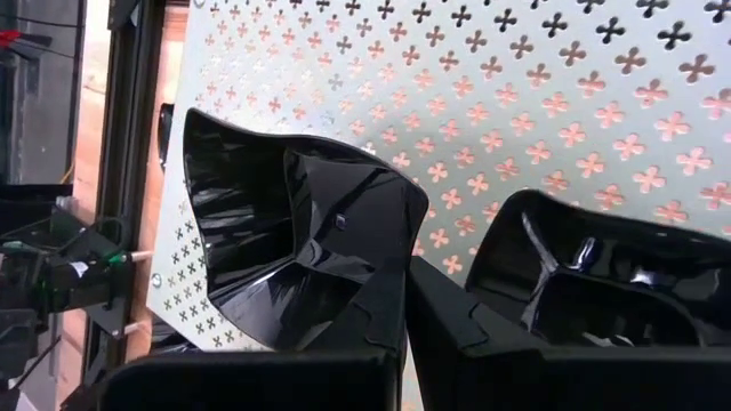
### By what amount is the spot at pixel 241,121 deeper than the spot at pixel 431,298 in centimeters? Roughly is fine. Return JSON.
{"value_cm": 12}

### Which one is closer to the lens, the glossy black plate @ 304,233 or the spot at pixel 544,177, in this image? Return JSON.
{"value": "spot at pixel 544,177"}

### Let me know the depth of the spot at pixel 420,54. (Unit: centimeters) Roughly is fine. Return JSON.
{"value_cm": 14}

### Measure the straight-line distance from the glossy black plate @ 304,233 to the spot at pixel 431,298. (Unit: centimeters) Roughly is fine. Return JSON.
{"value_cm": 8}

